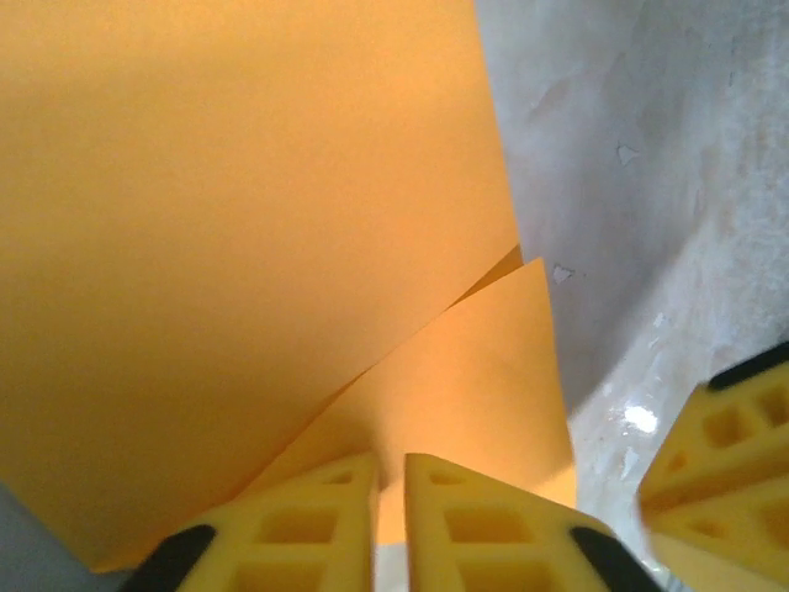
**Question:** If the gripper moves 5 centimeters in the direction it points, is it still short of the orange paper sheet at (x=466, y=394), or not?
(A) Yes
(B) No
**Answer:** B

